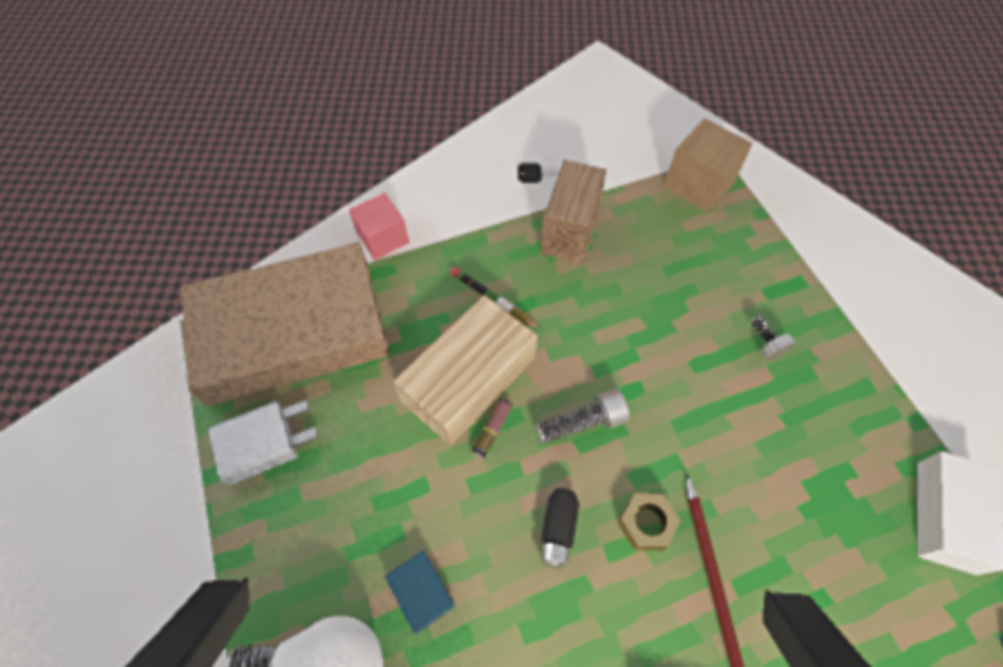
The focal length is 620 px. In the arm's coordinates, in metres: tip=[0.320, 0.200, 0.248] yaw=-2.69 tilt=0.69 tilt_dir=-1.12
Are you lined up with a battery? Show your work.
Battery: pixel (491, 428)
Going straight down, the gripper lands at: (506, 651)
Error right in the image ≈ -0.012 m
Error up in the image ≈ 0.135 m
Image right, in the arm's axes = (cos(yaw), sin(yaw)) = (cos(-2.69), sin(-2.69)) = (-0.900, -0.436)
Image up, in the arm's axes = (-sin(yaw), cos(yaw)) = (0.436, -0.900)
Move = error right × image right + error up × image up = -0.012 × (-0.900, -0.436) + 0.135 × (0.436, -0.900) = (0.070, -0.116) m
New position = tip + move = (0.320, 0.200) + (0.070, -0.116) = (0.390, 0.084) m
Length of the move = √(0.070² + (-0.116)²) = 0.135 m
Lined up (within 0.02 m)? 0.135 ≥ 0.02, so no
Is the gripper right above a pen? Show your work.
Pen: pixel (719, 600)
Going straight down, the gripper lands at: (506, 651)
Error right in the image ≈ 0.130 m
Error up in the image ≈ 0.029 m
Image right, in the arm's axes = (cos(yaw), sin(yaw)) = (cos(-2.69), sin(-2.69)) = (-0.900, -0.436)
Image up, in the arm's axes = (-sin(yaw), cos(yaw)) = (0.436, -0.900)
Move = error right × image right + error up × image up = 0.130 × (-0.900, -0.436) + 0.029 × (0.436, -0.900) = (-0.104, -0.083) m
New position = tip + move = (0.320, 0.200) + (-0.104, -0.083) = (0.216, 0.117) m
Length of the move = √((-0.104)² + (-0.083)²) = 0.133 m
Lined up (within 0.02 m)? 0.133 ≥ 0.02, so no
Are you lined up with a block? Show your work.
Block: pixel (419, 592)
Going straight down, the gripper lands at: (506, 651)
Error right in the image ≈ -0.052 m
Error up in the image ≈ 0.030 m
Image right, in the arm's axes = (cos(yaw), sin(yaw)) = (cos(-2.69), sin(-2.69)) = (-0.900, -0.436)
Image up, in the arm's axes = (-sin(yaw), cos(yaw)) = (0.436, -0.900)
Move = error right × image right + error up × image up = -0.052 × (-0.900, -0.436) + 0.030 × (0.436, -0.900) = (0.060, -0.004) m
New position = tip + move = (0.320, 0.200) + (0.060, -0.004) = (0.380, 0.196) m
Length of the move = √(0.060² + (-0.004)²) = 0.060 m
Lined up (within 0.02 m)? 0.060 ≥ 0.02, so no
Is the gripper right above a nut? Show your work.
Nut: pixel (663, 515)
Going straight down, the gripper lands at: (506, 651)
Error right in the image ≈ 0.101 m
Error up in the image ≈ 0.078 m
Image right, in the arm's axes = (cos(yaw), sin(yaw)) = (cos(-2.69), sin(-2.69)) = (-0.900, -0.436)
Image up, in the arm's axes = (-sin(yaw), cos(yaw)) = (0.436, -0.900)
Move = error right × image right + error up × image up = 0.101 × (-0.900, -0.436) + 0.078 × (0.436, -0.900) = (-0.057, -0.114) m
New position = tip + move = (0.320, 0.200) + (-0.057, -0.114) = (0.263, 0.086) m
Length of the move = √((-0.057)² + (-0.114)²) = 0.127 m
Lined up (within 0.02 m)? 0.127 ≥ 0.02, so no
